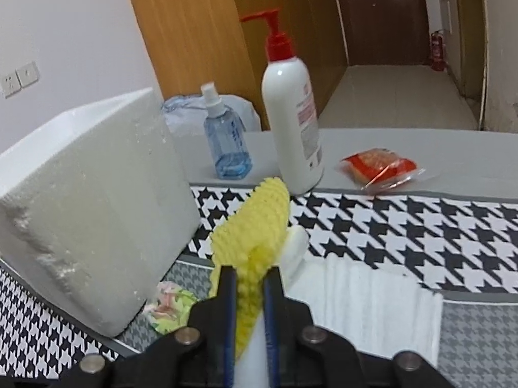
the blue spray bottle at column 224, row 129 breadth ... 5.1 centimeters
the white foam box at column 89, row 207 vs the blue spray bottle at column 224, row 129 nearer ... the white foam box
